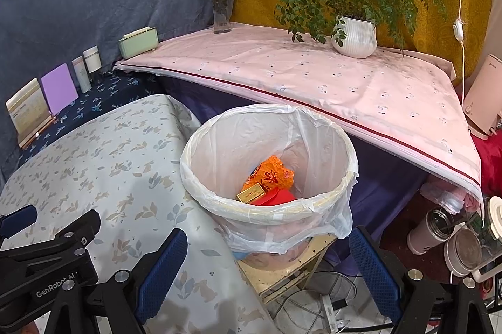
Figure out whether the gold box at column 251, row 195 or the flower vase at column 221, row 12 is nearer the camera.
The gold box
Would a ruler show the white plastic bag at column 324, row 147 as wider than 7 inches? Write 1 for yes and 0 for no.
1
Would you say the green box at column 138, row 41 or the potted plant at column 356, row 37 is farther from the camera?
The green box
